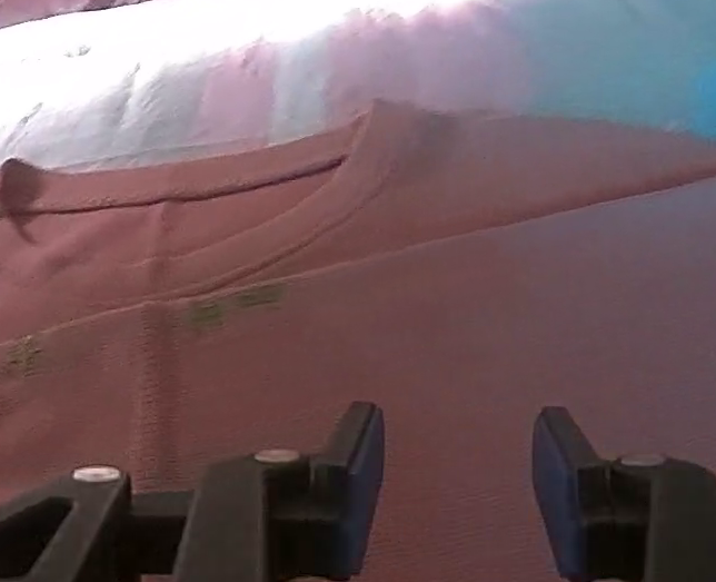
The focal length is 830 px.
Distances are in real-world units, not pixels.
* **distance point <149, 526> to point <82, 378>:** 0.18 metres
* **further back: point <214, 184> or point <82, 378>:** point <214, 184>
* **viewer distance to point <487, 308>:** 0.25 metres
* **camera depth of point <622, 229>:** 0.26 metres
